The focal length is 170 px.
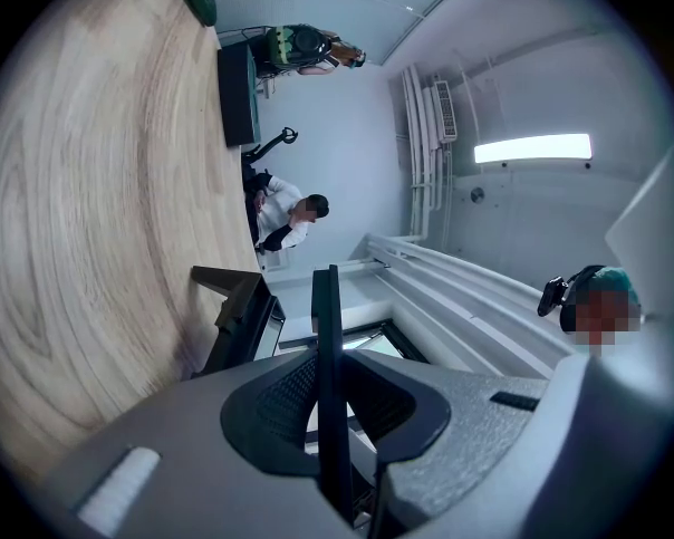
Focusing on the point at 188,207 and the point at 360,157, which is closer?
the point at 188,207

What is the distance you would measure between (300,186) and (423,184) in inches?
67.75

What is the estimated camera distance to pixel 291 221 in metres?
1.136

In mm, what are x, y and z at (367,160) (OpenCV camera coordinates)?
(462, -1625, 2233)

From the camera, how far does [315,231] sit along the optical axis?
2.373 m

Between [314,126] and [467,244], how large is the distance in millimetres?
2723

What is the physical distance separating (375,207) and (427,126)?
1.440 m

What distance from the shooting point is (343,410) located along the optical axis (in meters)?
0.082

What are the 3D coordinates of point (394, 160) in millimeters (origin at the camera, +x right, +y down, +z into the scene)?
(919, -1737, 2339)

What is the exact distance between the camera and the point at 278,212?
1.213 metres

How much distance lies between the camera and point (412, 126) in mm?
1934

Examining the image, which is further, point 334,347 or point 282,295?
point 282,295

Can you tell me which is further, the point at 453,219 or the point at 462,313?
the point at 453,219

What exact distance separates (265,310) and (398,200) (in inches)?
113.03

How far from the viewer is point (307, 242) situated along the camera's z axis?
239.2cm

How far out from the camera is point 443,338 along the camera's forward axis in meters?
1.106

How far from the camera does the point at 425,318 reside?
1364 mm

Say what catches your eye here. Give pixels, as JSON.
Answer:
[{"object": "handset", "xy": [325, 367]}]
